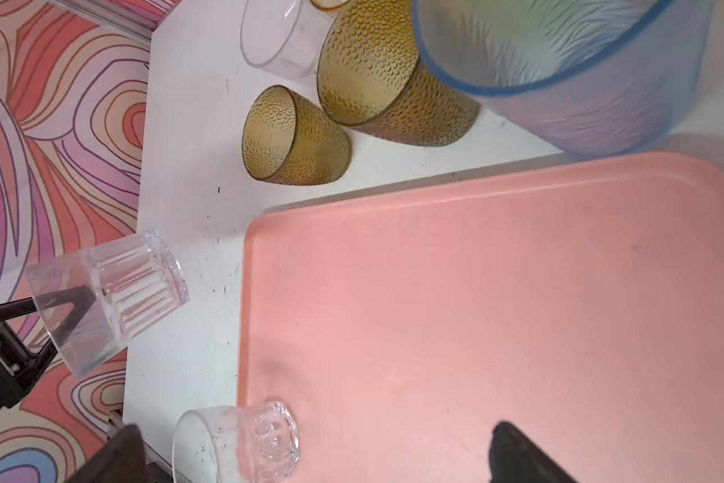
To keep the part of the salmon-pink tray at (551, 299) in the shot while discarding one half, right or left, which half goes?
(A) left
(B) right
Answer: (A) left
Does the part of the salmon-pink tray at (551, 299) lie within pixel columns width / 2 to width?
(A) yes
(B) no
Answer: (A) yes
